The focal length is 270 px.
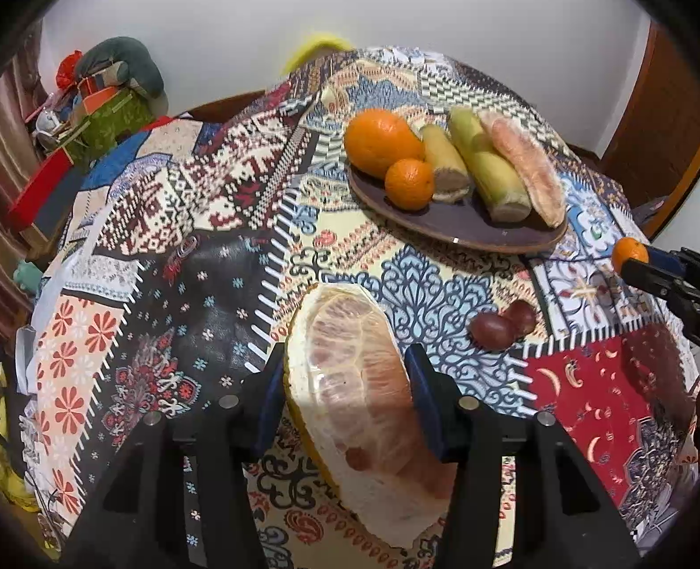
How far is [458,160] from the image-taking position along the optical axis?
0.182 meters

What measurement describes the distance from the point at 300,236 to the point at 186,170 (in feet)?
0.509

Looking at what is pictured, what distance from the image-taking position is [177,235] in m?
0.189

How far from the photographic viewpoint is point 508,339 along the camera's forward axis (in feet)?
0.410

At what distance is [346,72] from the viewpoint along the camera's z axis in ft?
1.087

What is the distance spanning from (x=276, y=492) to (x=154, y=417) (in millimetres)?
60

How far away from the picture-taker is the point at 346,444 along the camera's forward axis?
84mm

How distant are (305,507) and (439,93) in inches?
21.54

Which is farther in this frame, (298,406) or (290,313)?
(290,313)

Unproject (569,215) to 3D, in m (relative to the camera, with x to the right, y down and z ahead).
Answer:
(0.213, -0.066, 0.195)

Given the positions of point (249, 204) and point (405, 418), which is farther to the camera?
point (249, 204)

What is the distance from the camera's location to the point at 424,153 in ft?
0.654

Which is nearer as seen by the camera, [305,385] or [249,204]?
[305,385]

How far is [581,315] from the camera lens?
0.138m

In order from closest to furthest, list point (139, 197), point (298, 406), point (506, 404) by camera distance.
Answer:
point (298, 406) < point (506, 404) < point (139, 197)

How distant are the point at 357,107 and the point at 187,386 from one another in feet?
1.256

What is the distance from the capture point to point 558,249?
0.575 ft

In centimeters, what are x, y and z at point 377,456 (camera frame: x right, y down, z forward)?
(1.0, 6.1, 8.3)

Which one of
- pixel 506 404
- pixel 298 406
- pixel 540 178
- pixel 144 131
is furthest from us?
pixel 144 131

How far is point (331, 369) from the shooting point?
0.326ft

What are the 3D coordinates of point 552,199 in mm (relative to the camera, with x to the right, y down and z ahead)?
(155, -64, 159)

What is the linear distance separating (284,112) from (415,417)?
0.331 m

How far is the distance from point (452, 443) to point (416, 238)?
136mm
